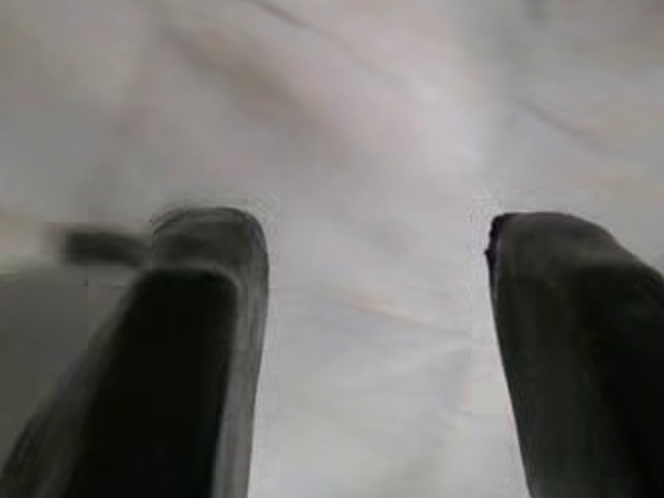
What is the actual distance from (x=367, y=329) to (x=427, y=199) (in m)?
0.118

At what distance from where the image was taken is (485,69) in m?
0.643

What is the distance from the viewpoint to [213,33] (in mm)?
611

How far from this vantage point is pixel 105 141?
0.617 meters

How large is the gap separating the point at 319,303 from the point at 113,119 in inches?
8.58

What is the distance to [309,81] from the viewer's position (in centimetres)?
62.7

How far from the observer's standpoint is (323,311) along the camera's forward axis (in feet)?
2.181

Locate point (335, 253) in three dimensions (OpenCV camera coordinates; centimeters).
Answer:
(0.2, 0.3, 65.7)

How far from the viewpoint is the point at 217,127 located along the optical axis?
0.626 meters

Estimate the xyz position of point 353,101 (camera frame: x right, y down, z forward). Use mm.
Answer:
(16, -117, 635)

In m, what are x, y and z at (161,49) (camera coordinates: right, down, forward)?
(-0.131, -0.152, 0.609)

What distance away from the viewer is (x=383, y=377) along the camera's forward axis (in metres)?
0.681

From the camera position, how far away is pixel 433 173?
653 millimetres

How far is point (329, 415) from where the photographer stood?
2.238 ft

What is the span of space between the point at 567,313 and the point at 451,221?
59.7cm
